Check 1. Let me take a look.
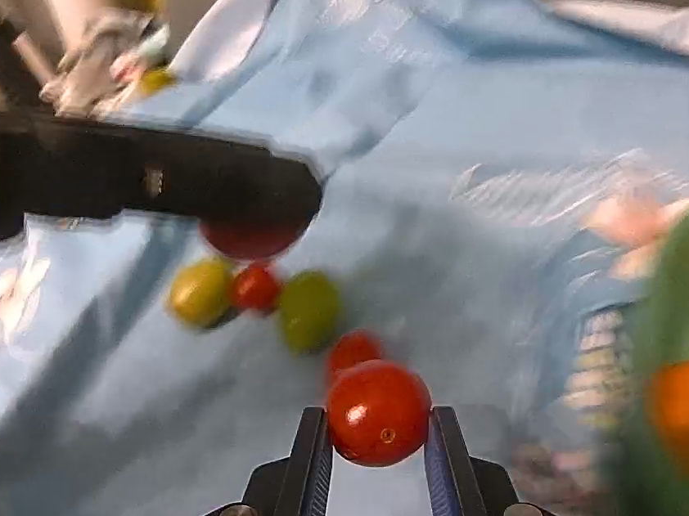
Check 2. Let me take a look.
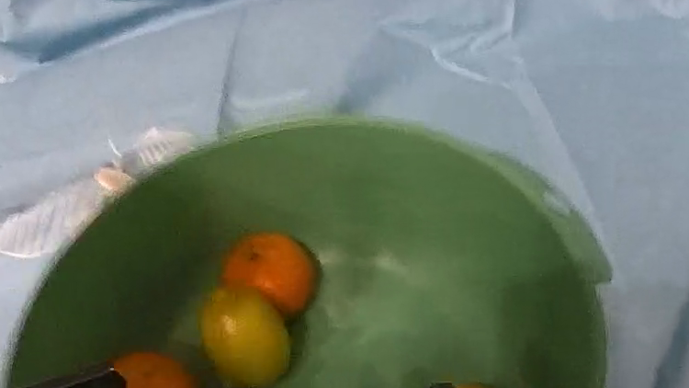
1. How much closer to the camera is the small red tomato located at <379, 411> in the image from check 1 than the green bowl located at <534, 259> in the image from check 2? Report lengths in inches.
3.3
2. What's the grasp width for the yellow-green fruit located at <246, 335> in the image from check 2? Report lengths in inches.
1.8
